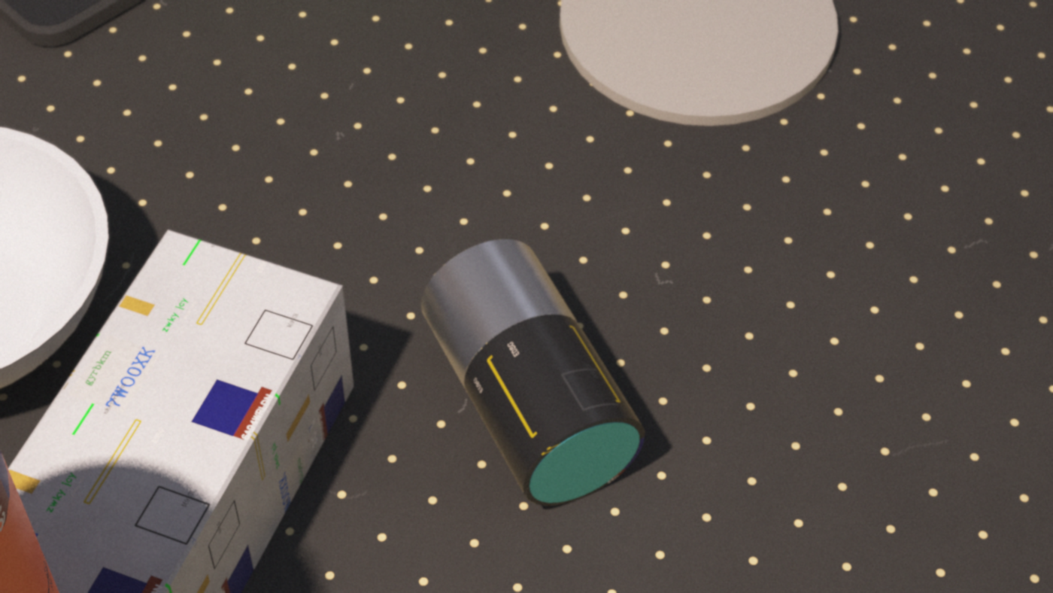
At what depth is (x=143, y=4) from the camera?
1.776 ft

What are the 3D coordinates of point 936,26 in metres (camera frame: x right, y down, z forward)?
(0.127, -0.083, 0.541)

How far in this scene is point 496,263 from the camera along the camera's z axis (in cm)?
43.8

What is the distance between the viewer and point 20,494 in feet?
1.255

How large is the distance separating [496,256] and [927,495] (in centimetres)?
12.3

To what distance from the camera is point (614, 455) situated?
42.6cm

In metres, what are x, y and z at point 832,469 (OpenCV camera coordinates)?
(0.077, 0.044, 0.442)

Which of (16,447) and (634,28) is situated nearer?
(16,447)

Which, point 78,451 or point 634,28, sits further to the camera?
point 634,28

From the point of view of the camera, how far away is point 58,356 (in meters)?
0.459

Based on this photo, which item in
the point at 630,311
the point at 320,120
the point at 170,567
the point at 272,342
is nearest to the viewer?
the point at 170,567

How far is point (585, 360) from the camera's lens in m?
0.424

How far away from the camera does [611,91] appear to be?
517 millimetres

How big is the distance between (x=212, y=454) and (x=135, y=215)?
0.122m

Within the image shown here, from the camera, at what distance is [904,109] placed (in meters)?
0.519

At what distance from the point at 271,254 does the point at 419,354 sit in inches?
2.10

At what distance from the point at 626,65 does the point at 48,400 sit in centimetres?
19.4
